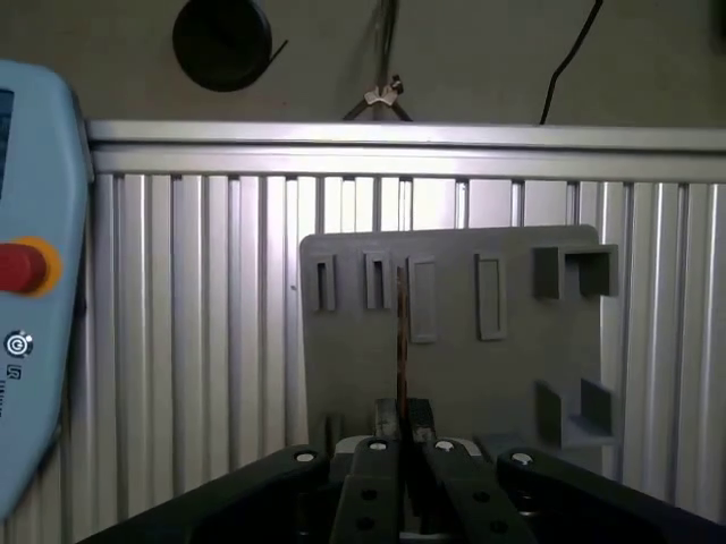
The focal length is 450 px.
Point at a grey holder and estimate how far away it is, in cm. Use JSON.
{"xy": [560, 430], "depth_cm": 28.0}
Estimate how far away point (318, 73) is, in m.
1.10
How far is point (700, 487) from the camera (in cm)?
32.4
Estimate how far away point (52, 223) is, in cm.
27.3
